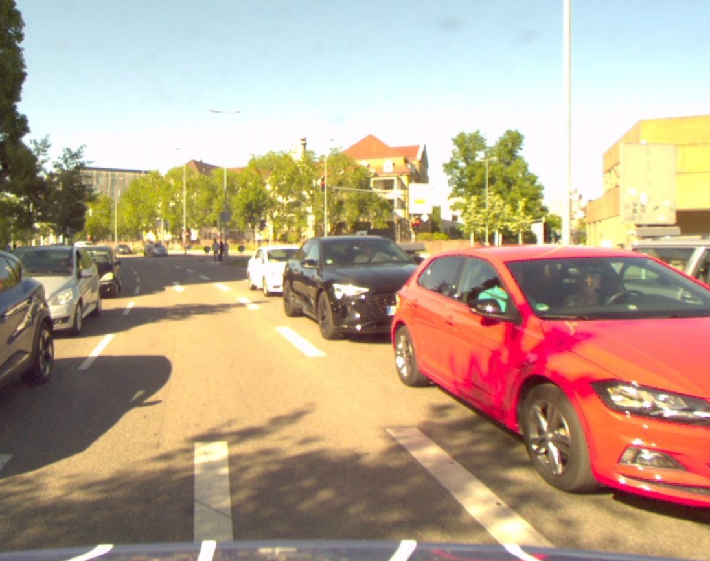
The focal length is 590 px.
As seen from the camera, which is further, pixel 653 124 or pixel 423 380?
pixel 653 124

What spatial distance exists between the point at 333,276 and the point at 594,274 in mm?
5772

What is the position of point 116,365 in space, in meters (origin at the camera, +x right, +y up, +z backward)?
(-3.34, -1.20, -7.72)

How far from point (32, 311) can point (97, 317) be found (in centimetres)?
666

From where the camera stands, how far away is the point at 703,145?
112ft

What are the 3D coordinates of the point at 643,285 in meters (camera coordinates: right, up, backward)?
(2.09, -0.02, -5.26)

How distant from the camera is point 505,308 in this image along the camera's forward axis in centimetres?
466

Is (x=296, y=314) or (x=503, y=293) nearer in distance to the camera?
(x=503, y=293)

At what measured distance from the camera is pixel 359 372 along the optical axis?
7.68 meters

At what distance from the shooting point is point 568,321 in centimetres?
546

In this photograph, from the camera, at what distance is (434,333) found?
215 inches

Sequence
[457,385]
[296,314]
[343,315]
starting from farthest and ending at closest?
[296,314] → [343,315] → [457,385]

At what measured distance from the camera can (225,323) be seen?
39.5 ft

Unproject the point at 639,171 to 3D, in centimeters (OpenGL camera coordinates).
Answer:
(529, 219, -1330)

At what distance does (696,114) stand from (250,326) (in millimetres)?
30331

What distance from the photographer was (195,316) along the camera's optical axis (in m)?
13.0

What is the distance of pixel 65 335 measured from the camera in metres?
9.01

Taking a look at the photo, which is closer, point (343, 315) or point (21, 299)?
point (21, 299)

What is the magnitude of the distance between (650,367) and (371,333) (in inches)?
198

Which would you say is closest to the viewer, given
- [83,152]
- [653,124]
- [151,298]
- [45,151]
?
[151,298]

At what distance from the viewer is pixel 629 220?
1329 centimetres

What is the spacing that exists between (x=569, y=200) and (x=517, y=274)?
11.3 metres

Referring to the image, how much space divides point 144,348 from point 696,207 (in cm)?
3234
